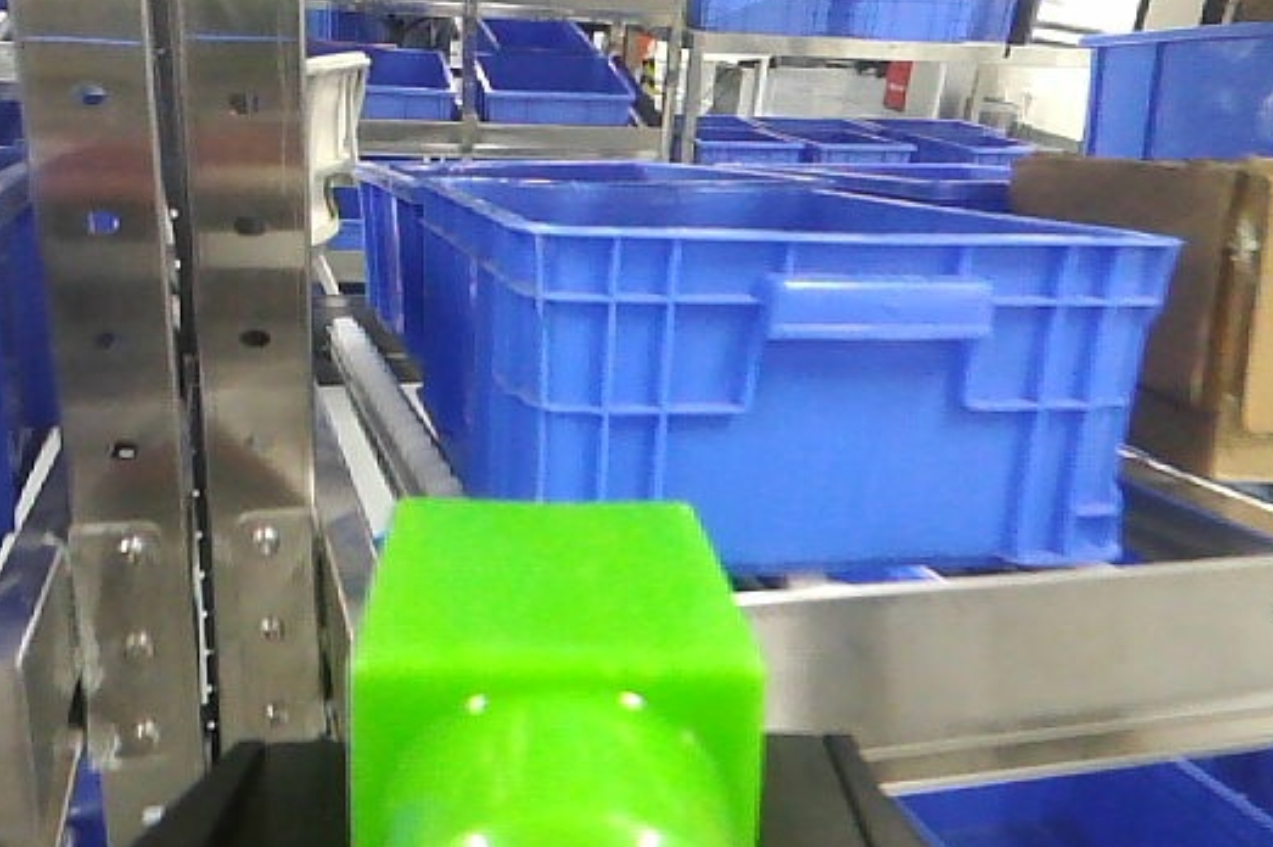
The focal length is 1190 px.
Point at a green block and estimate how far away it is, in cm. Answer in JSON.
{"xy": [558, 672], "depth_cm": 8.6}
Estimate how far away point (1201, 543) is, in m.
0.692
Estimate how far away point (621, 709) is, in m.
0.086
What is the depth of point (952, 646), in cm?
57.8
